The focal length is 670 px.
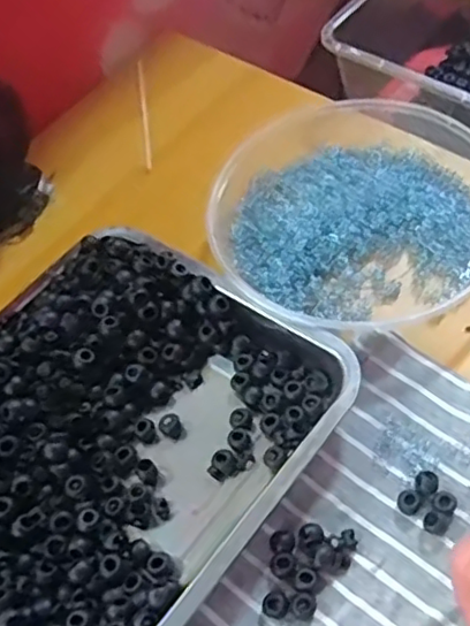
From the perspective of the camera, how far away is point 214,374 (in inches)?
19.26

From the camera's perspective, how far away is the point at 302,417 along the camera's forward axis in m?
0.440

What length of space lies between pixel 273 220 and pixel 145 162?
0.488ft

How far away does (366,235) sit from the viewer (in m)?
0.521

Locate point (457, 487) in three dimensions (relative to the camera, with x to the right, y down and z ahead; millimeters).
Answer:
(142, 111, 409)

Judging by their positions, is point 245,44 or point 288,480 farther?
point 245,44

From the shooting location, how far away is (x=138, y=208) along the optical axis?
0.612 m

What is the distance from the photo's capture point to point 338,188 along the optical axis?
0.549m

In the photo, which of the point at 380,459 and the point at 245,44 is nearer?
the point at 380,459

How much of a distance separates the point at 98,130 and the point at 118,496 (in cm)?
37.0

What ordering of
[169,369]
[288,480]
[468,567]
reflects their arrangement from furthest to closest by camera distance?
[169,369] → [288,480] → [468,567]

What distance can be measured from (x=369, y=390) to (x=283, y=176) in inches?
8.34

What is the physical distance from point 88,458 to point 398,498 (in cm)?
20.3

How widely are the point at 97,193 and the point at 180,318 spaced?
0.616 feet

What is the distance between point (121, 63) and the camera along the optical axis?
0.728 meters

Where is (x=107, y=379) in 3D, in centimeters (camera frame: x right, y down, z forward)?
(-8.6, 4.7, 47.7)

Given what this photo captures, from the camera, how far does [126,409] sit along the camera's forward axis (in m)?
0.470

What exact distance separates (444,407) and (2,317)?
32.1 centimetres

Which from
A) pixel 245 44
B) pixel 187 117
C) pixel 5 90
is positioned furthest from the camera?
pixel 245 44

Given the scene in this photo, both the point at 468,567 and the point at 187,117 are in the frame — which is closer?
the point at 468,567

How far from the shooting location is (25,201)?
1.985ft

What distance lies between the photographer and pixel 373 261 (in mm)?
513

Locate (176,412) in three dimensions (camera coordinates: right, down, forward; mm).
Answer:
(-40, 72, 486)
